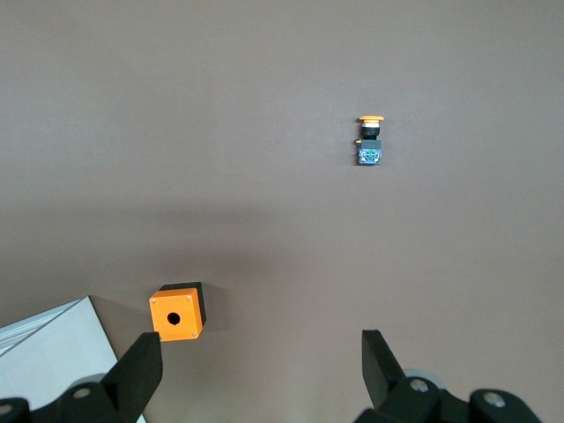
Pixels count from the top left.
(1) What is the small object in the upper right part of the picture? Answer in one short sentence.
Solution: It looks like a push-button switch with an orange-yellow cap.
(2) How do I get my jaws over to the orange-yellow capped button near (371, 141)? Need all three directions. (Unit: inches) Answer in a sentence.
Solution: The fingertips will meet the orange-yellow capped button near (371, 141) after a gripper-frame move of 6.1 in to the right, 5.1 in up and 15.6 in forward.
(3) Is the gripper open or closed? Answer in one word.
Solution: Open
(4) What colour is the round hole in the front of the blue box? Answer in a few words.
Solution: The hole is black, but the box is orange.
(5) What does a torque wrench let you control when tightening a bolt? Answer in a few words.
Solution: How much turning force is applied
